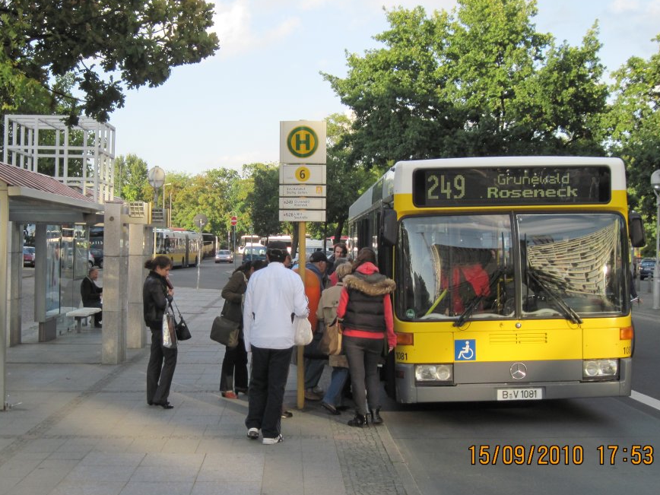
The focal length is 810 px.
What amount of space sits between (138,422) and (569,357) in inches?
173

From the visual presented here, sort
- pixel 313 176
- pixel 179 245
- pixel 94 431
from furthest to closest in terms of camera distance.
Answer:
pixel 179 245, pixel 313 176, pixel 94 431

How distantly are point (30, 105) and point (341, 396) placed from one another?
307 inches

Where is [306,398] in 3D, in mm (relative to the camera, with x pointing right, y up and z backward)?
(-290, -1823, -9776)

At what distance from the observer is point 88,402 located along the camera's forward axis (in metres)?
9.32

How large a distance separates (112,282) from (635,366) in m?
8.54

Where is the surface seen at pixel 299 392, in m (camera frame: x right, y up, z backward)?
(-0.34, -1.64, -9.14)

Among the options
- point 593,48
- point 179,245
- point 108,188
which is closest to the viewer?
point 108,188

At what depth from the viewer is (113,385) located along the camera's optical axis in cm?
1058

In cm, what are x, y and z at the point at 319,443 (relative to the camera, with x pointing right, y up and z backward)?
(-9, -181, -746)

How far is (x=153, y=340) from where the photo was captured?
9.02 m

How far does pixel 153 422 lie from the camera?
828 centimetres

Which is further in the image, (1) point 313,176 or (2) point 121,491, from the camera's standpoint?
(1) point 313,176

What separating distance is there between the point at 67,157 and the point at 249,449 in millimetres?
12836

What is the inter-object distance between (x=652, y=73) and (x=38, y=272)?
24.7 meters

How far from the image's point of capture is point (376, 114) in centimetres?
3743

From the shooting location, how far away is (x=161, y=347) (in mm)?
8985

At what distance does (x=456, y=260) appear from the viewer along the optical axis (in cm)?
822

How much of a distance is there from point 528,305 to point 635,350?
854cm

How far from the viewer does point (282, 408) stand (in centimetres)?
833

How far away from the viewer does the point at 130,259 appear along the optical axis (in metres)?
15.0

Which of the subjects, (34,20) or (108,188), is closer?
(34,20)

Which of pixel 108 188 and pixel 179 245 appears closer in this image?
pixel 108 188
